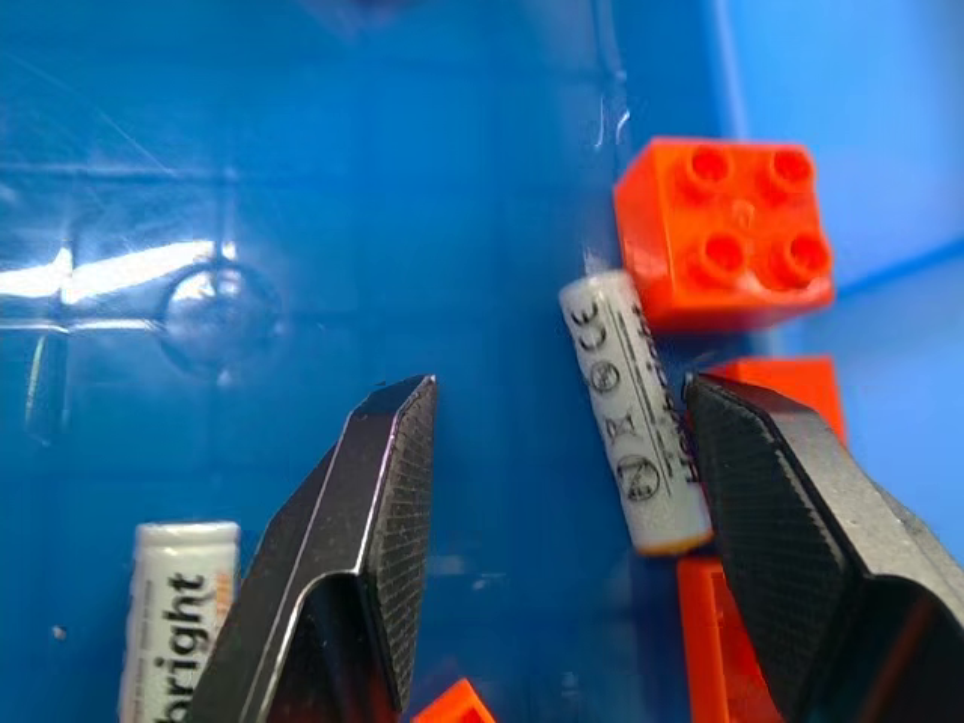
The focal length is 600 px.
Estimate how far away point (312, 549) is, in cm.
6.3
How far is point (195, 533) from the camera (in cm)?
8.7
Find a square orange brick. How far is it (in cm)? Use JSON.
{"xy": [722, 231], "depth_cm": 9.9}
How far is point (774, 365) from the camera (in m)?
0.101
